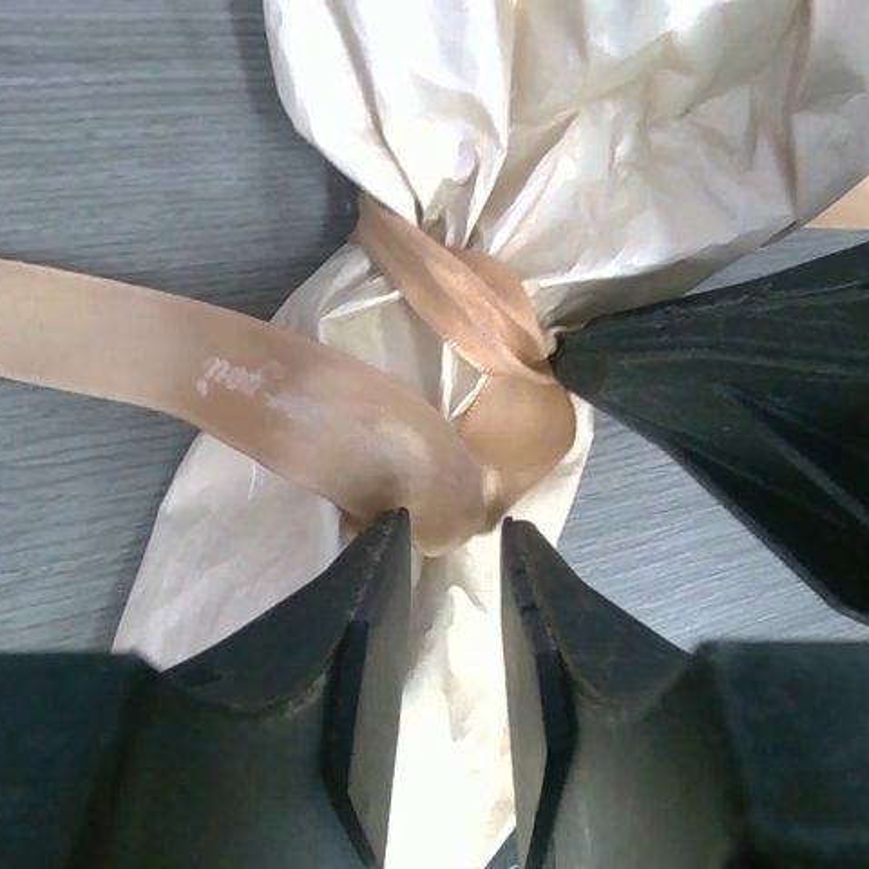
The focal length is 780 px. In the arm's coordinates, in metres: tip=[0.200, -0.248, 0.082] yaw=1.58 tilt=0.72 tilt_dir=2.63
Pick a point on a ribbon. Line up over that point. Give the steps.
Ribbon: at (58, 335)
Going straight down, the gripper lands at: (427, 514)
Error right in the picture ≈ -0.067 m
Error up in the picture ≈ 0.033 m
Picture right, in the arm's axes = (cos(yaw), sin(yaw)) = (cos(1.58), sin(1.58)) = (-0.009, 1.000)
Picture up, in the arm's axes = (-sin(yaw), cos(yaw)) = (-1.000, -0.009)
Move = error right × picture right + error up × picture up = -0.067 × (-0.009, 1.000) + 0.033 × (-1.000, -0.009) = (-0.032, -0.067) m
New position = tip + move = (0.200, -0.248) + (-0.032, -0.067) = (0.168, -0.315) m
Length of the move = √((-0.032)² + (-0.067)²) = 0.074 m
Lined up to begin with (within 0.02 m)? 0.074 ≥ 0.02, so no
